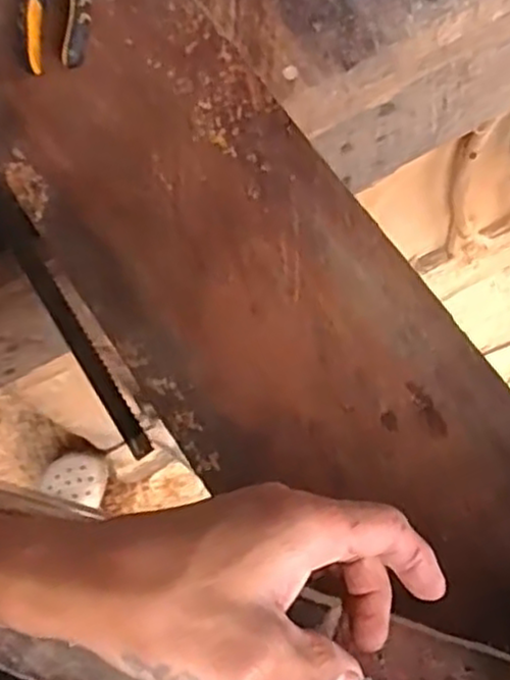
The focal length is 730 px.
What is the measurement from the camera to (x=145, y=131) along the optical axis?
23.34 inches

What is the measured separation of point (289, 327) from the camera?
51.3cm

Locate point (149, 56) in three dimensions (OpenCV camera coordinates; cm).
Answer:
(-7.8, -22.2, 61.4)

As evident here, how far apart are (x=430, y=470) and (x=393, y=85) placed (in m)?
0.43

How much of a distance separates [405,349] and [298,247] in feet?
0.36

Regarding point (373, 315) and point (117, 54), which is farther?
point (117, 54)

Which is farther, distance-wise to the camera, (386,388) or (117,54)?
(117,54)

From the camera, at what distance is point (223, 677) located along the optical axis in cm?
24.0

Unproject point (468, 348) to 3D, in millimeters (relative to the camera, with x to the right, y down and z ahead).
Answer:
(147, 6, 479)

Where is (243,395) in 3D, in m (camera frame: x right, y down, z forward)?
(-0.005, 0.039, 0.502)

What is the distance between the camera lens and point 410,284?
1.654 feet

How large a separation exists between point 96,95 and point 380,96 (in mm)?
279

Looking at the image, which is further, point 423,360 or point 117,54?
point 117,54

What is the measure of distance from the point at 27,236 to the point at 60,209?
7.3cm

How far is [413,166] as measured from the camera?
1.07 metres

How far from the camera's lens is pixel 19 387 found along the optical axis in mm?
969

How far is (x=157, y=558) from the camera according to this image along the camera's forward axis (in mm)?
251

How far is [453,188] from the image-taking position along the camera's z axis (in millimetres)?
1069

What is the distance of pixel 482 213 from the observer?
3.981ft

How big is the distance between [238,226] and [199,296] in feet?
0.20

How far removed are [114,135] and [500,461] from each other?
382 mm
